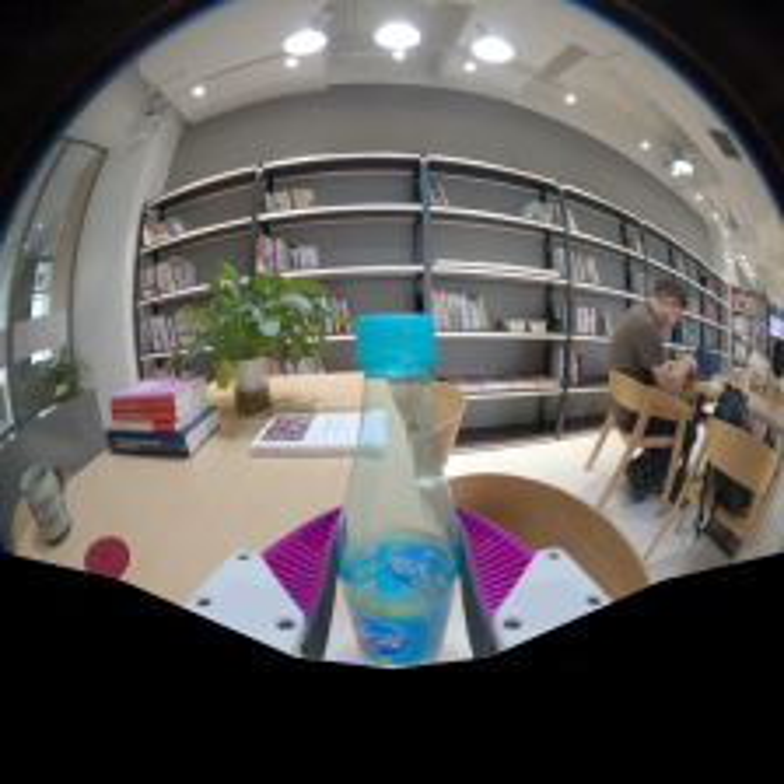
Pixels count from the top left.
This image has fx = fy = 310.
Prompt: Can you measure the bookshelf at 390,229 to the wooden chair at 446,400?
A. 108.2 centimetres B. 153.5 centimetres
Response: B. 153.5 centimetres

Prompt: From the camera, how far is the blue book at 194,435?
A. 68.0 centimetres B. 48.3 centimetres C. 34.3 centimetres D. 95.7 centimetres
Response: B. 48.3 centimetres

